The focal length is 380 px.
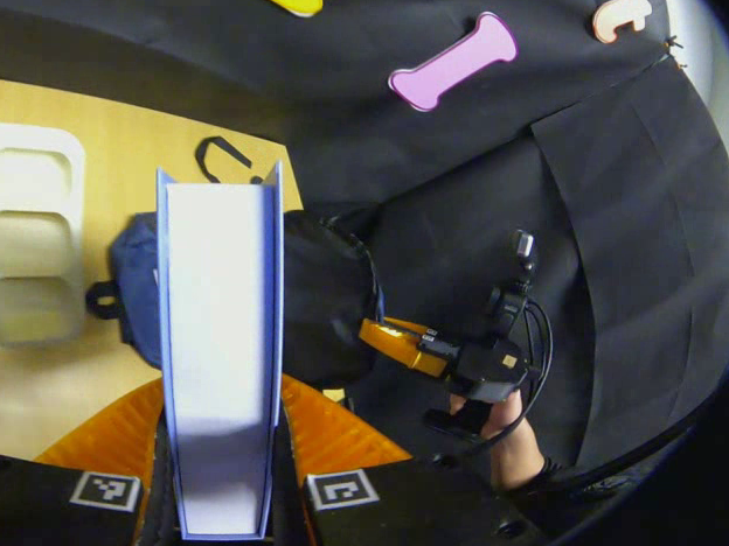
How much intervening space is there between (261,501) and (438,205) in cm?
95.7

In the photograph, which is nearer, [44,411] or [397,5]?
[44,411]

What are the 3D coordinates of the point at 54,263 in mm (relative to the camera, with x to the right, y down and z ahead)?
(-275, -1, 252)

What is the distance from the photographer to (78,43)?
30.4 centimetres

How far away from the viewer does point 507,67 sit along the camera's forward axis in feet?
2.044

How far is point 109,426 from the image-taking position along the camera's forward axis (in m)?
0.089

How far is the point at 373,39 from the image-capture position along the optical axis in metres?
0.504

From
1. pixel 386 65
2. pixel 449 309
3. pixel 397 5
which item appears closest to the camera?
pixel 397 5

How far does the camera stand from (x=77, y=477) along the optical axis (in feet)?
0.182

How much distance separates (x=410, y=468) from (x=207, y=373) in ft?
0.243

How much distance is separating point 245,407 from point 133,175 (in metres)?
0.555

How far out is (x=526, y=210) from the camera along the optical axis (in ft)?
3.180

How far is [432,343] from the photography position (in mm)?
389

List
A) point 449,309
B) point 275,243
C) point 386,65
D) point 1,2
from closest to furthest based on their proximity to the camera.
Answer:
point 275,243
point 1,2
point 386,65
point 449,309

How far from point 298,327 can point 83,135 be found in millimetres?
475

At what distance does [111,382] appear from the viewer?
39.5 cm

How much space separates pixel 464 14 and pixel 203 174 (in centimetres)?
59.4

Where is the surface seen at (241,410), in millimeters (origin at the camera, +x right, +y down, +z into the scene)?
(-38, 56, 118)

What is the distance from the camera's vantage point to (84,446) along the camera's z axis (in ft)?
0.245

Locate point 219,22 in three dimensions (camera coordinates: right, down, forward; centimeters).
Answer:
(-17.4, -40.4, 38.9)

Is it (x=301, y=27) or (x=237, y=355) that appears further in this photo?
(x=301, y=27)

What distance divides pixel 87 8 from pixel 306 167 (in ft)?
2.248

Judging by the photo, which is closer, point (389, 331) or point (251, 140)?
point (389, 331)
